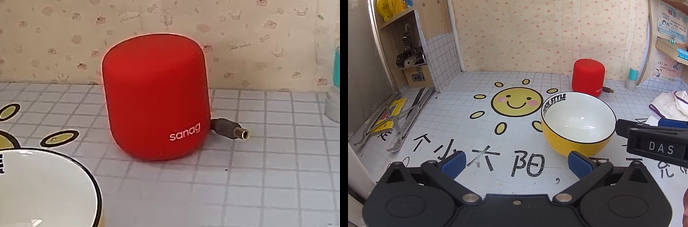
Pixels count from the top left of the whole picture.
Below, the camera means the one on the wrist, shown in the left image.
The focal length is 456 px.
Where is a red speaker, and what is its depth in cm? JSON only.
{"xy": [158, 104], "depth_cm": 32.1}
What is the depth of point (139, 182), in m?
0.337
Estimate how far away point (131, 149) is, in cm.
35.1
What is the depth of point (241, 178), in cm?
32.9
